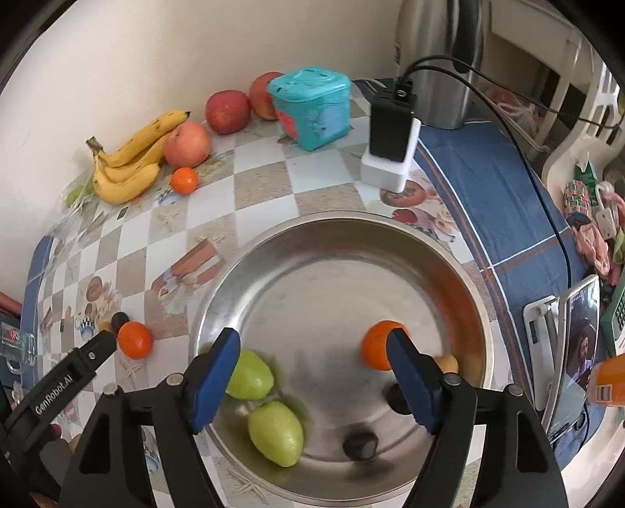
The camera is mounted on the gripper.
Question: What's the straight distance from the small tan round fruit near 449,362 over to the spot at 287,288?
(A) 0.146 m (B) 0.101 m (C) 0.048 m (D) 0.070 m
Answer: (A) 0.146 m

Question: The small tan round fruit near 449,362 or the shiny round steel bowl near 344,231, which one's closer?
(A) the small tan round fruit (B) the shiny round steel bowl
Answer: (A) the small tan round fruit

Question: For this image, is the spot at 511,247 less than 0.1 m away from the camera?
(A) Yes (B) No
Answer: (B) No

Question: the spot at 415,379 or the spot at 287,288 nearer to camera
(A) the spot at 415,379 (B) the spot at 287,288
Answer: (A) the spot at 415,379

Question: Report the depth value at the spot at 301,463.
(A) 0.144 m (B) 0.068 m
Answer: (A) 0.144 m

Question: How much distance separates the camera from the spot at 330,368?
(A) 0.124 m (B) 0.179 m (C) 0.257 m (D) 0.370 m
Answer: (B) 0.179 m

